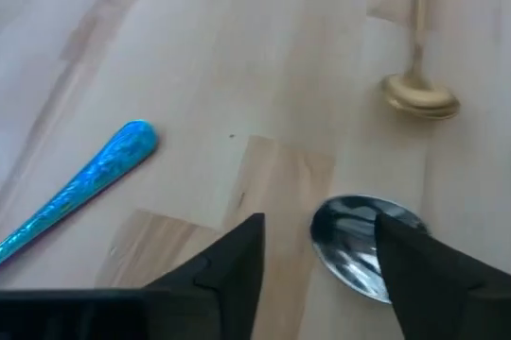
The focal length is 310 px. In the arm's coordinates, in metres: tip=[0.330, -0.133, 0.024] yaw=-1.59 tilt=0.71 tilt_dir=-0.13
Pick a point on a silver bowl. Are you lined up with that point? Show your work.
Silver bowl: at (356, 243)
Spot straight below the gripper: (315, 232)
Error right in the image ~ 0.016 m
Error up in the image ~ -0.005 m
Image right, in the arm's axes = (cos(yaw), sin(yaw)) = (cos(-1.59), sin(-1.59)) = (-0.019, -1.000)
Image up, in the arm's axes = (-sin(yaw), cos(yaw)) = (1.000, -0.019)
Move = error right * image right + error up * image up = 0.016 * (-0.019, -1.000) + (-0.005) * (1.000, -0.019) = (-0.005, -0.016) m
Goal = tip + move = (0.330, -0.133) + (-0.005, -0.016) = (0.325, -0.149) m
Distance to move = sqrt((-0.005)**2 + (-0.016)**2) = 0.017 m
Lined up (within 0.02 m)? 0.017 < 0.02, so yes
